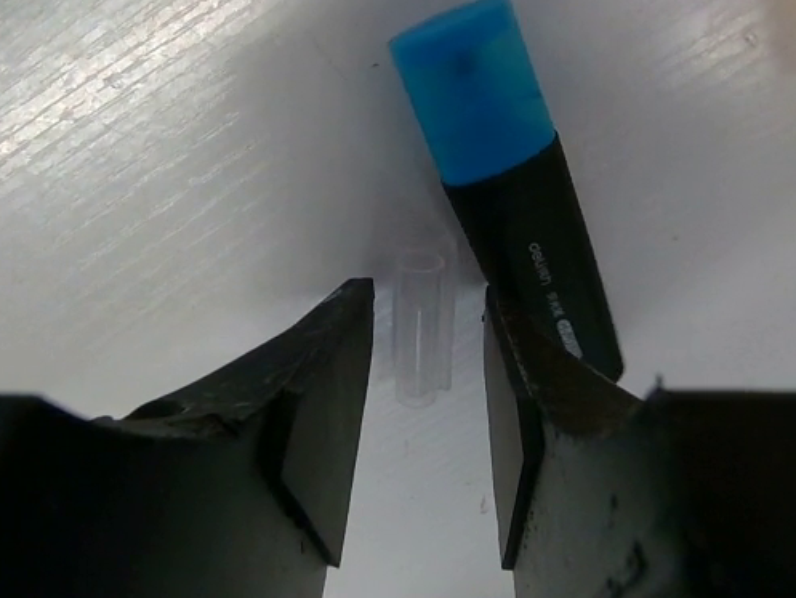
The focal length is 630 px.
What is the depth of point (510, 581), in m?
0.080
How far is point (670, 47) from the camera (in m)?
0.145
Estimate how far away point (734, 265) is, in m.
0.174
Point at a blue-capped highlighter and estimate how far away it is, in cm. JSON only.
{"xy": [462, 61], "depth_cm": 12.3}
